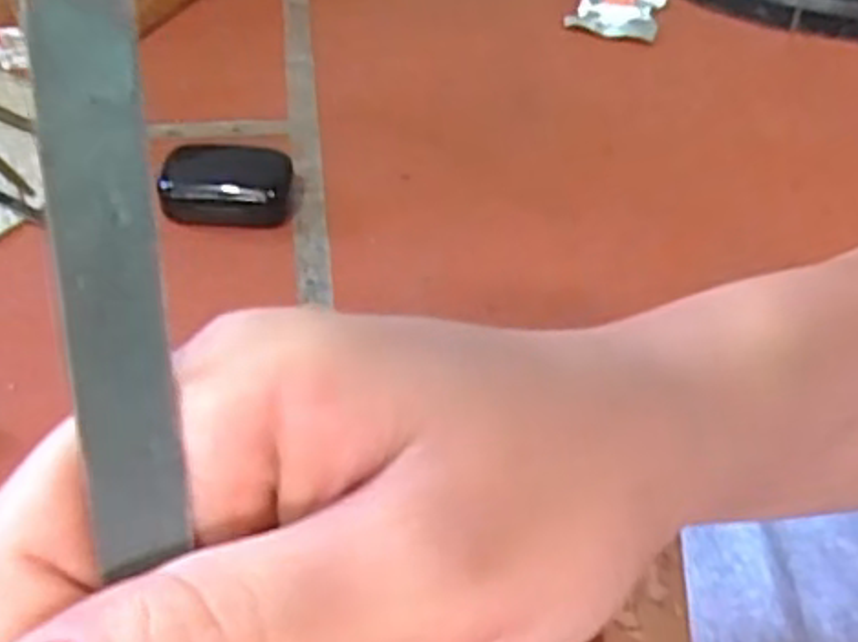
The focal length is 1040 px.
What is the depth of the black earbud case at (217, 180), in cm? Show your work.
Edges: (156, 185), (294, 190)
Actual size ≈ 8.1 cm
Size in the image = √((294 − 156)² + (190 − 185)²) = 138 px
Depth = focal length × actual size / size in the image = 1040 × 8.1 / 138 = 61.0 cm
